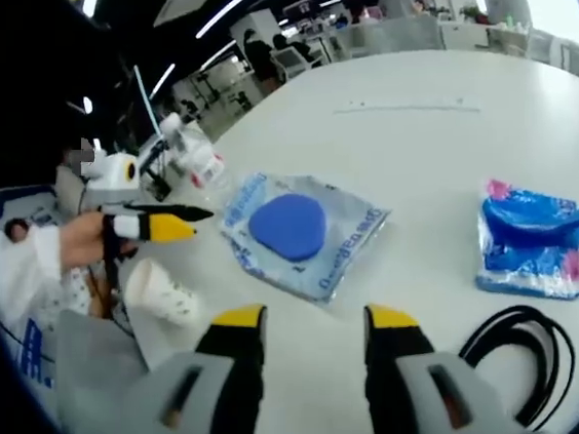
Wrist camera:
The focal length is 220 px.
(1) How far apart, point to point, are the surface at <264, 212> and the surface at <294, 329>?
Solution: Around 15.0 cm, point to point.
(2) Which of the surface at <485, 119> and the surface at <400, 44> is the camera farther from?
Solution: The surface at <400, 44>, it's more distant.
(3) Looking at this photo, is the surface at <299, 174> or the surface at <436, 303> farther from where the picture was taken?
Solution: The surface at <299, 174> is more distant.
(4) Compute the depth of the surface at <264, 212> in camera coordinates.
Solution: The surface at <264, 212> sits about 27.2 cm away.
(5) Please give distance of the surface at <436, 303> from the surface at <299, 174>.
Solution: The distance is about 24.8 cm.
(6) What depth would a depth sensor at the camera report for the surface at <294, 329>?
Solution: It's roughly 17.0 cm from the lens.
(7) Check whether the distance from the camera to the surface at <348, 214> exceeds 39 cm. Yes or no?
Solution: no
